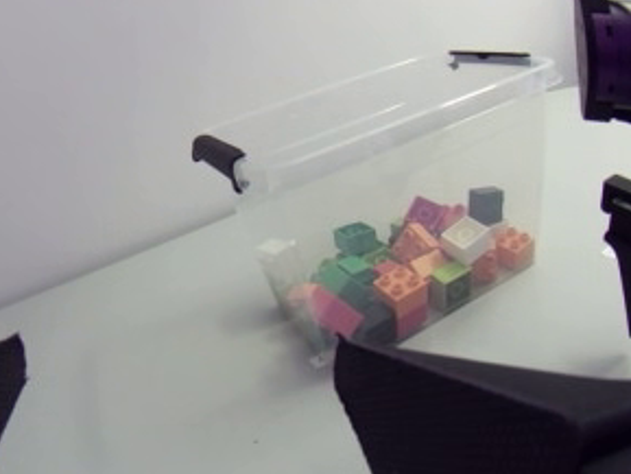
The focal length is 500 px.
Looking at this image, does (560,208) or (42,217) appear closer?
(560,208)

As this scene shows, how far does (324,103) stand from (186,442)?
0.320 meters

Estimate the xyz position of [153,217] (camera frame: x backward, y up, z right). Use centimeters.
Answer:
(-68.1, 2.8, -23.0)

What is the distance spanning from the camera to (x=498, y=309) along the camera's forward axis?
1.301 ft

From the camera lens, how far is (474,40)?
2.824 ft

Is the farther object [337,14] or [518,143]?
[337,14]

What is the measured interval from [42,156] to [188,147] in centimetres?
20.6

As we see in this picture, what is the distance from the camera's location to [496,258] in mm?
403

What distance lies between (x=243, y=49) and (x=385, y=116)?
28.9 cm

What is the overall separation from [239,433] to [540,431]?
31.3 cm

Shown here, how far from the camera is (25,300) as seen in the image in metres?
0.605

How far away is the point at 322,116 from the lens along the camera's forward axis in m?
0.460

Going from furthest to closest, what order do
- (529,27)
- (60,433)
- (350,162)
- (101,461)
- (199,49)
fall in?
1. (529,27)
2. (199,49)
3. (60,433)
4. (101,461)
5. (350,162)

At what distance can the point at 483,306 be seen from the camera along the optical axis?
404 mm

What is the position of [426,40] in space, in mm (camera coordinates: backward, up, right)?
(-809, 334, 210)

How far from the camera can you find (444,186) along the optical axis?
0.336m

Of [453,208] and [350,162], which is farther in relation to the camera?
[453,208]

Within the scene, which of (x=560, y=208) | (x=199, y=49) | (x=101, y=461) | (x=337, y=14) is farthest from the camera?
(x=337, y=14)

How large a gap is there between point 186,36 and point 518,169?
1.551ft

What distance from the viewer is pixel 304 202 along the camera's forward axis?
289 mm

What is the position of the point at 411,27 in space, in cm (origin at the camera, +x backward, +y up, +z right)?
(-78.7, 34.8, 18.1)

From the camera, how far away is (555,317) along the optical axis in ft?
1.205

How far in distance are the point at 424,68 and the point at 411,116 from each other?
0.235 metres
